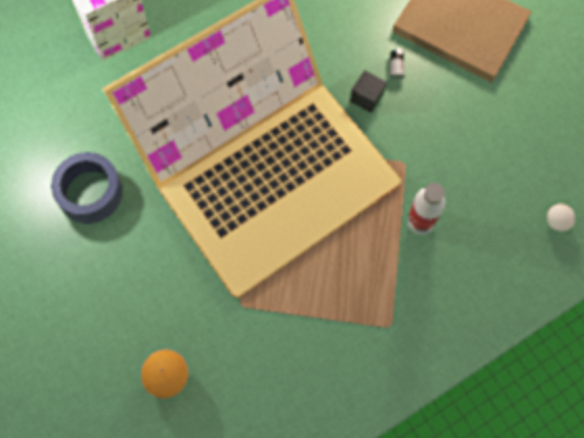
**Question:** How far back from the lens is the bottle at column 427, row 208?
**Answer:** Roughly 1.22 meters.

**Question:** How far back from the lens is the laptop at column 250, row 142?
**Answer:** Roughly 1.35 meters.

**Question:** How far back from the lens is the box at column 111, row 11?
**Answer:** Roughly 1.30 meters.

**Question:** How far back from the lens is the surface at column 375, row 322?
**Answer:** Roughly 1.27 meters.

